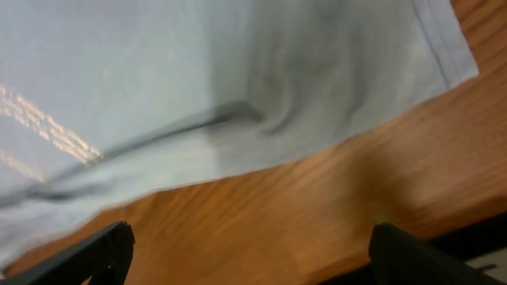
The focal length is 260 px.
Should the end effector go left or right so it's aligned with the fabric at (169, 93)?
Easy: left.

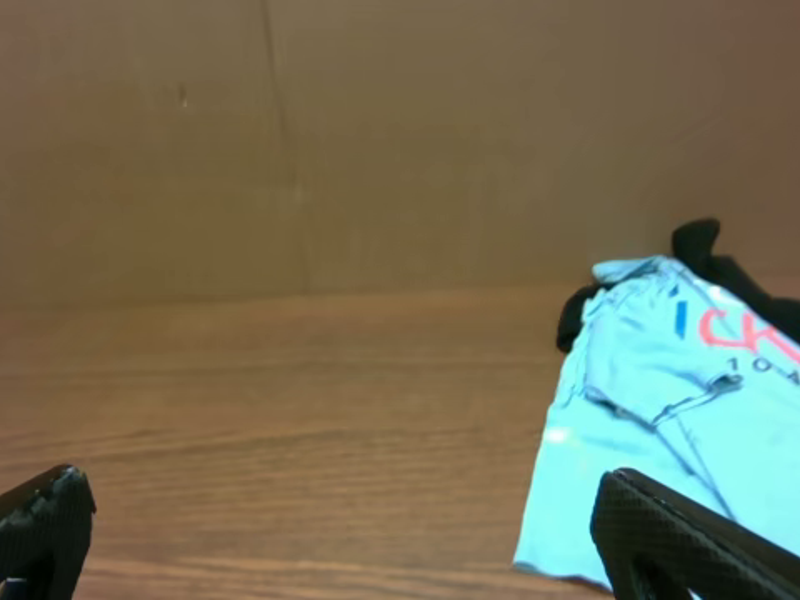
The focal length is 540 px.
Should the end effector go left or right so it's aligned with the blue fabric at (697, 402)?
Easy: right.

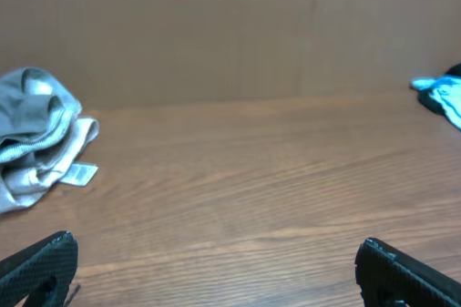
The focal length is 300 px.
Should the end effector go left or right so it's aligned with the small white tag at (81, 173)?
Easy: left.

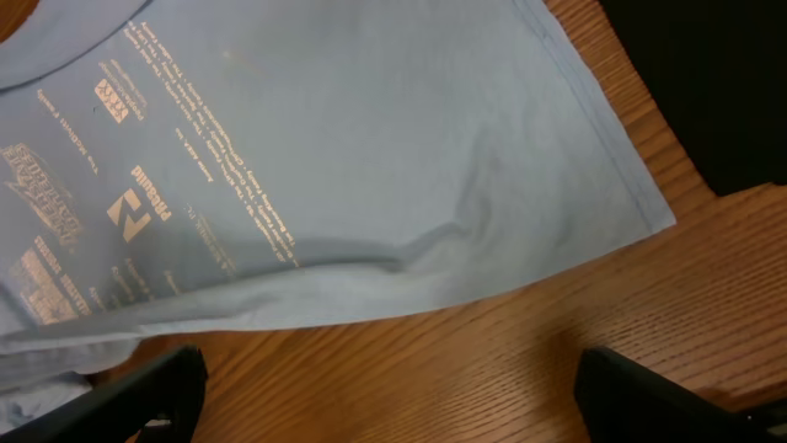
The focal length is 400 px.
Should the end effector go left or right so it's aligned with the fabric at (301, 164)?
Easy: left.

